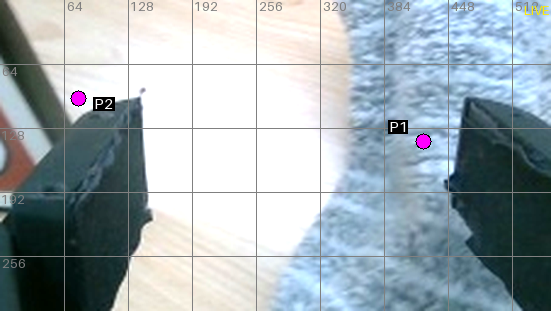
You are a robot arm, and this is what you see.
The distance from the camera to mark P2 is 22.4 cm.
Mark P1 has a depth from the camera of 13.2 cm.
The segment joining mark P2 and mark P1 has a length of 15.4 cm.
